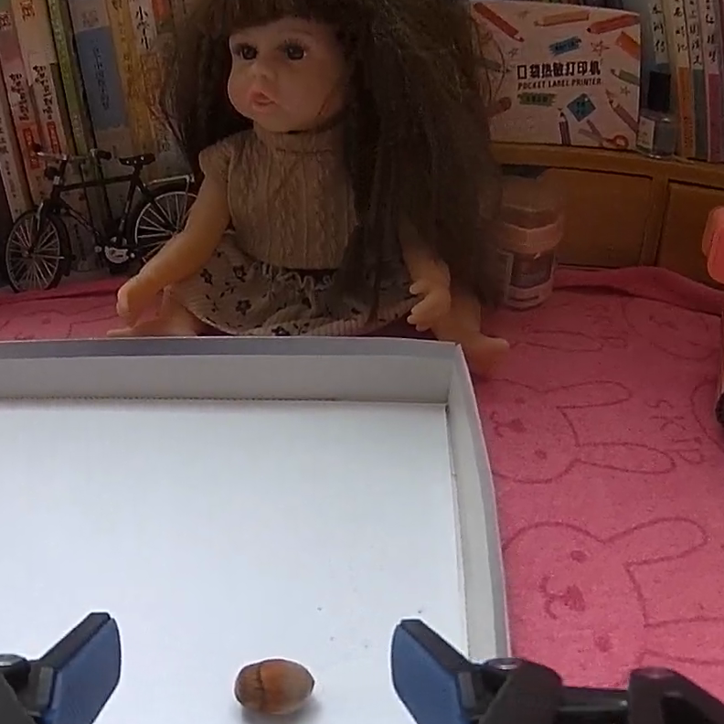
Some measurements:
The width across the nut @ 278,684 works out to 24 mm.
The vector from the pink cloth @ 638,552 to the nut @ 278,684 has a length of 158 mm.
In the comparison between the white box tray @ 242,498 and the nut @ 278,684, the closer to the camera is the nut.
